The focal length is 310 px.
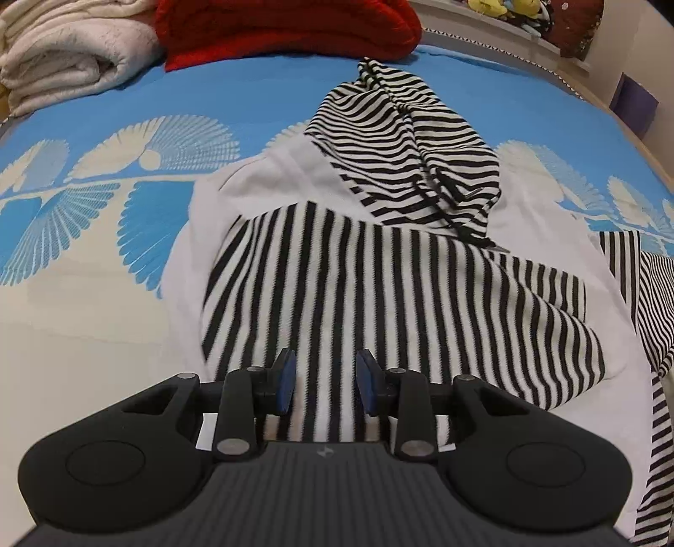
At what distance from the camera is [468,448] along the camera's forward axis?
0.181 feet

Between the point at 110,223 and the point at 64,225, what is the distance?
0.082m

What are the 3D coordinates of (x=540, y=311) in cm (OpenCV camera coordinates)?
(18.2, 2.8, 22.4)

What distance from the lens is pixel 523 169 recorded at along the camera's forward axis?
1.262 feet

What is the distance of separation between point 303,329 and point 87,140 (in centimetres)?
49.7

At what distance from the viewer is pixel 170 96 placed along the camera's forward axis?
44.1cm

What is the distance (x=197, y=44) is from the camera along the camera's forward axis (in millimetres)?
487

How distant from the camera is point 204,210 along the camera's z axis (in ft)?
0.887

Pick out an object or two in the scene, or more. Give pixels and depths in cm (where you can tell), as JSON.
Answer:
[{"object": "blue patterned bedspread", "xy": [261, 100], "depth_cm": 42.7}, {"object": "cream blanket", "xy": [71, 55]}, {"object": "striped hood", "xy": [404, 160], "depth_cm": 32.6}, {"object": "red folded blanket", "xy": [286, 30], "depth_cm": 49.0}]

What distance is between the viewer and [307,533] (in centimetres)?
3.7

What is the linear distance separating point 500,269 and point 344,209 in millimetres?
152

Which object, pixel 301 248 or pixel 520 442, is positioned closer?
pixel 520 442

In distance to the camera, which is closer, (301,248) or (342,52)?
(301,248)

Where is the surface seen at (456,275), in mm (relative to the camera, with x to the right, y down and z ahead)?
(106, -2, 246)

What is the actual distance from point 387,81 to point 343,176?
0.257m

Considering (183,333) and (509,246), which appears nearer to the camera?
(183,333)

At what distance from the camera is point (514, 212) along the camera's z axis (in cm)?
31.1

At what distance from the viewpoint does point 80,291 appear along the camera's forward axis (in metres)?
0.232
